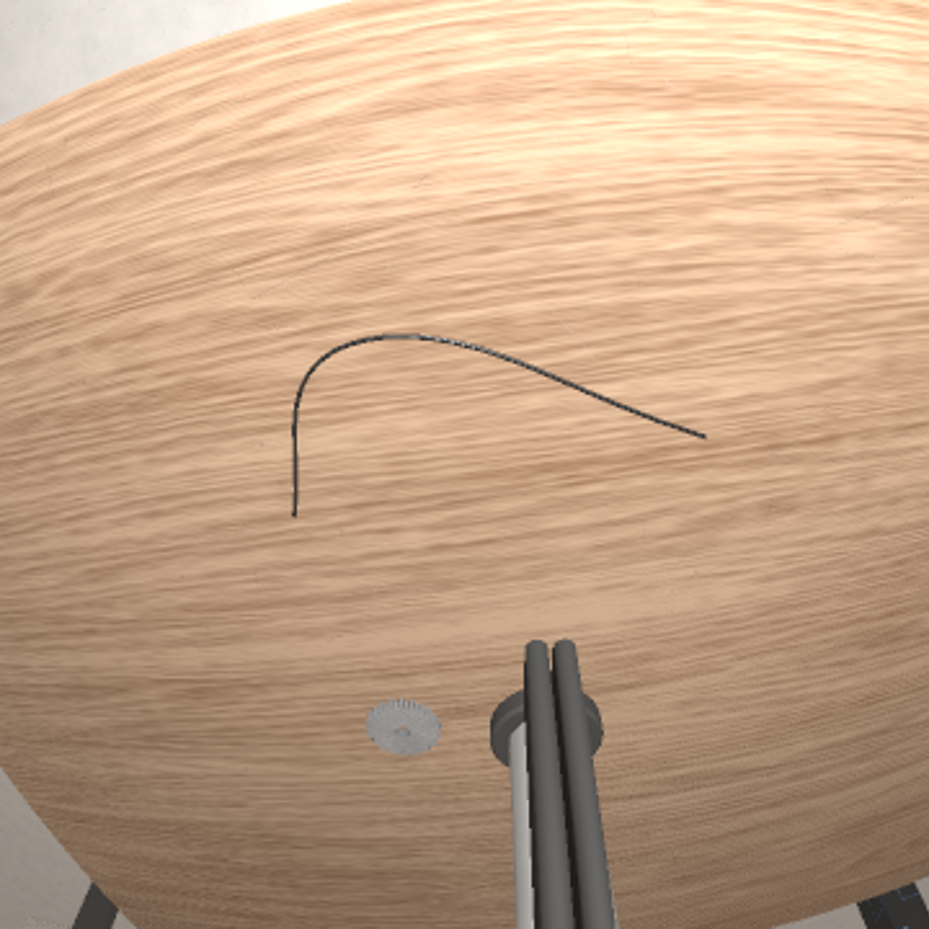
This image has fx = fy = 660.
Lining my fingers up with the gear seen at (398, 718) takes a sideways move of 8 cm to the left.
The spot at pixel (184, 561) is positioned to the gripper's left.
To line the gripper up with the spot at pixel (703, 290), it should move 12 cm to the right and 3 cm up.
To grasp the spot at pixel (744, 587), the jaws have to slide right.
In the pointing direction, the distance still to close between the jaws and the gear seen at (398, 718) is 27 cm.
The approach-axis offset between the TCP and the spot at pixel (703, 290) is 29 cm.
